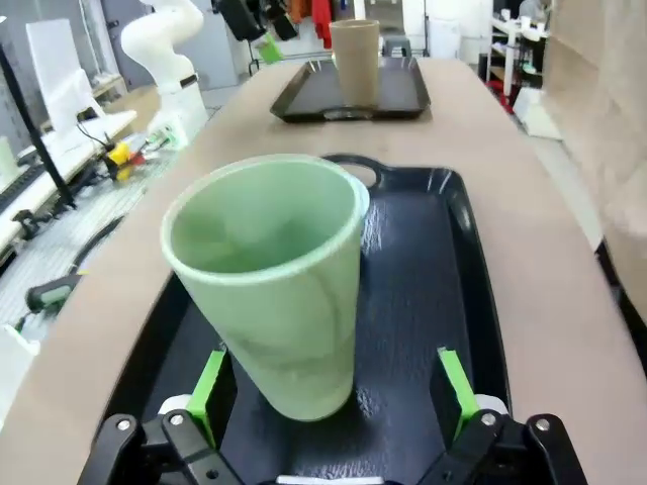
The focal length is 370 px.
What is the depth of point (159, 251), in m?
0.40
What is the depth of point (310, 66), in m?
0.88
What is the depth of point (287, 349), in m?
0.16
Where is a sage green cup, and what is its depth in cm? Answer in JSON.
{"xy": [261, 236], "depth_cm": 20.2}
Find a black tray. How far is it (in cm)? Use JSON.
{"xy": [310, 98], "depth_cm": 71.6}
